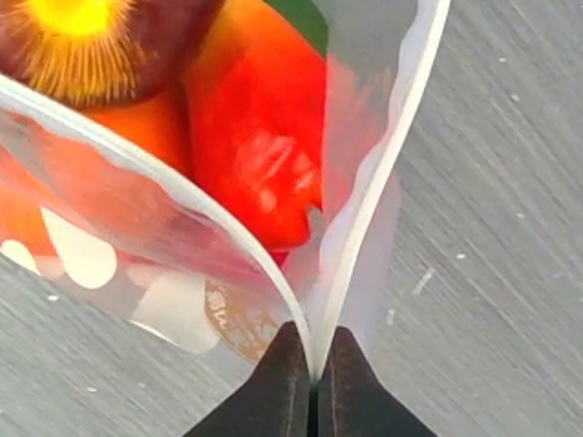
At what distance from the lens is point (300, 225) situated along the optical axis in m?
0.192

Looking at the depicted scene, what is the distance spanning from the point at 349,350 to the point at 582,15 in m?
0.336

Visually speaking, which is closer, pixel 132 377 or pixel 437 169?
pixel 132 377

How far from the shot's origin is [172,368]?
0.364 m

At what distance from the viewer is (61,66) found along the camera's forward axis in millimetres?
153

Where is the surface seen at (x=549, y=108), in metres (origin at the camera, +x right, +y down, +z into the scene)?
(0.143, -0.061, 0.394)

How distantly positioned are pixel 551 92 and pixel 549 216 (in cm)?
6.9

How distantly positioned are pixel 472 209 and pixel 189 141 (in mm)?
237

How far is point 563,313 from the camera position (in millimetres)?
410

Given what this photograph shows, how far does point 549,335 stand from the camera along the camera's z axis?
16.12 inches

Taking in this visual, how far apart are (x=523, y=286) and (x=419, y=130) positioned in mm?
109

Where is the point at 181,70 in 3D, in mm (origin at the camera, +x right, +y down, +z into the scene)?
(-25, -34, 169)

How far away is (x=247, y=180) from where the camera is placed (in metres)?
0.189

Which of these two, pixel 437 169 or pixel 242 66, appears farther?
pixel 437 169

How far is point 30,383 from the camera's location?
34.9 centimetres

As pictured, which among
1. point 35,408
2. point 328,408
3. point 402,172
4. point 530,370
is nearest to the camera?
point 328,408

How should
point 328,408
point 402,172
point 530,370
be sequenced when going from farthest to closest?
1. point 530,370
2. point 402,172
3. point 328,408

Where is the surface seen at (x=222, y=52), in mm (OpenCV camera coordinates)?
(-18, -42, 187)

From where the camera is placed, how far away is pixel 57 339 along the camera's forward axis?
0.350 m

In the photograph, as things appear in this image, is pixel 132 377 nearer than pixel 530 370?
Yes

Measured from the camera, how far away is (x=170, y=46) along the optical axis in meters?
0.161

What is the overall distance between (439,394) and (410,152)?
0.137 meters

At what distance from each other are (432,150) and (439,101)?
2.6 centimetres
